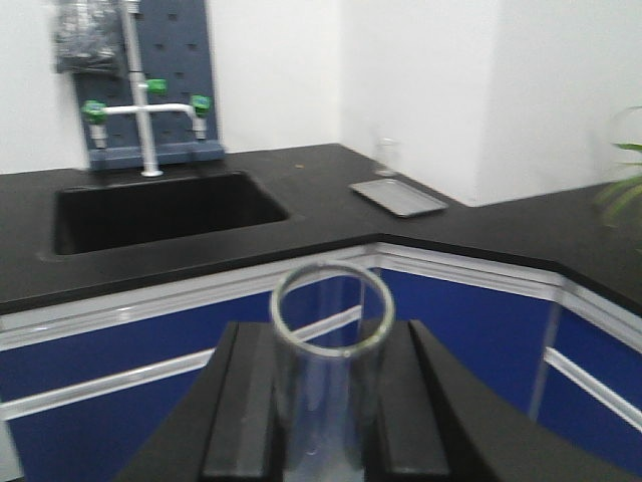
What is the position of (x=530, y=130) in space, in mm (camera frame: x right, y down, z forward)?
(513, -231, 1226)

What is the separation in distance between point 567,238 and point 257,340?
1110mm

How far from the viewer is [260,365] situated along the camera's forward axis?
0.102 meters

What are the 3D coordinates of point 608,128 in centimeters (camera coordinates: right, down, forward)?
(78.0, -26.1, 135.9)

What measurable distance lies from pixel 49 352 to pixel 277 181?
0.715 metres

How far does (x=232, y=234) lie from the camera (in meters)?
1.054

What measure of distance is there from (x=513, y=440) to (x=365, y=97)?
5.189ft

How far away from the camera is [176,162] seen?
1482 millimetres

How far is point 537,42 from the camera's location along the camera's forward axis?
3.738 feet

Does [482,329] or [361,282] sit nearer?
[361,282]

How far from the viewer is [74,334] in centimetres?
88.2

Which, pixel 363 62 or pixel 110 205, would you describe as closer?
pixel 110 205

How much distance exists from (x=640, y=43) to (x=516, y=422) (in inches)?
60.83

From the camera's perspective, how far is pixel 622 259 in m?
0.994

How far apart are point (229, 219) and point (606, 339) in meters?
1.001

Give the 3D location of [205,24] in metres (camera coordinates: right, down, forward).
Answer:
(-0.336, -0.581, 1.453)

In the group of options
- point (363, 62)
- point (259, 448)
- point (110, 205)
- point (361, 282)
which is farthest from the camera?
point (363, 62)

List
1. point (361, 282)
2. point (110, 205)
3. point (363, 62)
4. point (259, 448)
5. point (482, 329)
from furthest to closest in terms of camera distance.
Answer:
point (363, 62), point (110, 205), point (482, 329), point (361, 282), point (259, 448)

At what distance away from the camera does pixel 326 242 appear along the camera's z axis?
1.034 meters

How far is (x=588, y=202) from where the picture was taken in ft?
4.225

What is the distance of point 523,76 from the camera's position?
1157 millimetres

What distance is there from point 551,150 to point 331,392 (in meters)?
1.353

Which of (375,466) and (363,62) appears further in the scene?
(363,62)
